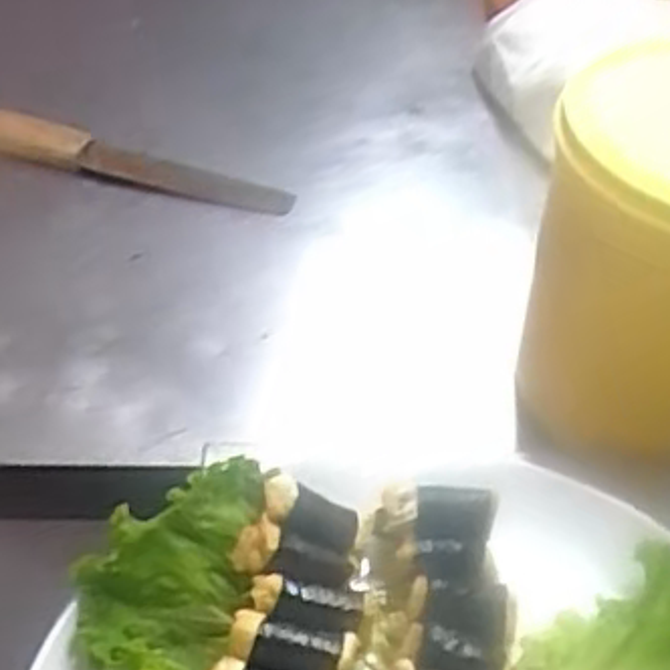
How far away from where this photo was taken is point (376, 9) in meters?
1.061

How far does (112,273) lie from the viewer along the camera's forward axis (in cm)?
75.1

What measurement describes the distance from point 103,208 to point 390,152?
0.223 m

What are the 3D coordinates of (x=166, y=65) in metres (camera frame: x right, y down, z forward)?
(-0.149, -0.237, 1.033)

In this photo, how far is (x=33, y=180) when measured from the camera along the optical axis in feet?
2.753

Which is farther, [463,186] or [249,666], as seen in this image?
[463,186]

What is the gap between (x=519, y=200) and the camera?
869 mm

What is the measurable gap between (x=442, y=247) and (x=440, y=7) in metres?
0.264

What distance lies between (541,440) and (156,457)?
0.732 ft

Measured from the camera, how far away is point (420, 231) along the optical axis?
0.837 meters

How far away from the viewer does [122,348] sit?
71.5 centimetres

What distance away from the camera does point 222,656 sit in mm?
485

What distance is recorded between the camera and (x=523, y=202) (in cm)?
86.9

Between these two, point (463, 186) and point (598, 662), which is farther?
point (463, 186)

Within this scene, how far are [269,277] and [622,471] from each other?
0.267 metres

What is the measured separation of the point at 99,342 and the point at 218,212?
0.143 meters

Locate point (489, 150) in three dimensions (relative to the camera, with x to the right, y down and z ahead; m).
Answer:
(0.122, -0.145, 0.912)

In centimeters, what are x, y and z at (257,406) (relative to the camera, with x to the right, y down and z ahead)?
(-4.8, 4.4, 70.1)

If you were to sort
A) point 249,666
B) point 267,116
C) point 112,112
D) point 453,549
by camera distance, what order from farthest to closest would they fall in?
point 112,112 → point 267,116 → point 453,549 → point 249,666

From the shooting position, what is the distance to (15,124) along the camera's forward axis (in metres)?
0.843

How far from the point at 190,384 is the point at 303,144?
0.265 m

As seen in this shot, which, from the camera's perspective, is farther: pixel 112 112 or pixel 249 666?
pixel 112 112

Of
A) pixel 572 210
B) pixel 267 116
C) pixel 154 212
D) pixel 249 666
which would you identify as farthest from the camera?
pixel 267 116
